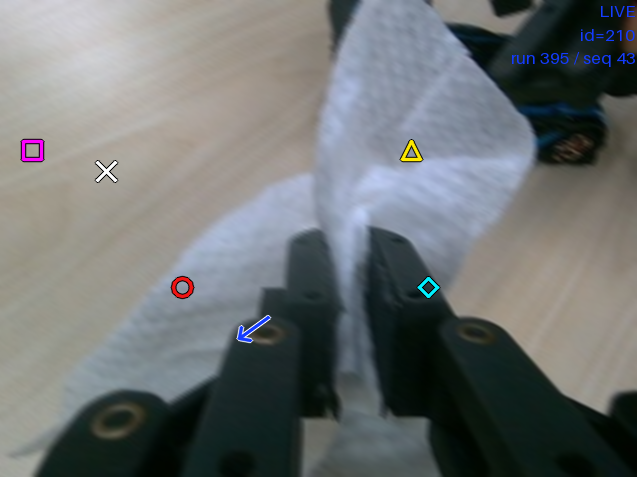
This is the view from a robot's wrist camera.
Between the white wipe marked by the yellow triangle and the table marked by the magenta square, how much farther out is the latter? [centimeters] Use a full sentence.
In this image, the table marked by the magenta square is behind the white wipe marked by the yellow triangle by roughly 5.2 centimetres.
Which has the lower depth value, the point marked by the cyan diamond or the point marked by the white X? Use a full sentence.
Of the point marked by the white X and the point marked by the cyan diamond, the one nearer the lens is the point marked by the cyan diamond.
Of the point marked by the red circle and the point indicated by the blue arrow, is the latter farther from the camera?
no
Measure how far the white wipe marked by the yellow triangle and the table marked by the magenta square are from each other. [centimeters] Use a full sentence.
The segment joining the white wipe marked by the yellow triangle and the table marked by the magenta square has a length of 15.3 centimetres.
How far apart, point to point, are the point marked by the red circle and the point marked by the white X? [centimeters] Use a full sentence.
From the point marked by the red circle to the point marked by the white X it is 8.4 centimetres.
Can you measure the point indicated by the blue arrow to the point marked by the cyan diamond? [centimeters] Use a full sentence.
Between the point indicated by the blue arrow and the point marked by the cyan diamond, the distance is 3.4 centimetres.
